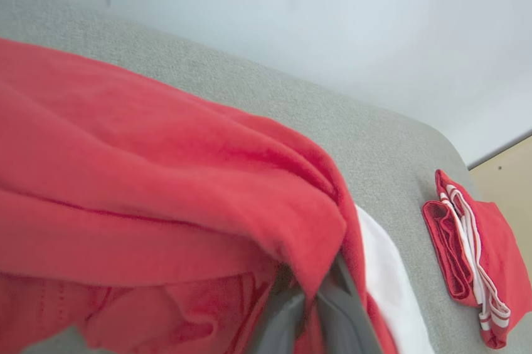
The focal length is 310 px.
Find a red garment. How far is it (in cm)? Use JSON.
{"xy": [482, 264], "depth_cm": 32.9}
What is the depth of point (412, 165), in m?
0.387
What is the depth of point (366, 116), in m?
0.387
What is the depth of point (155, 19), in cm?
36.6
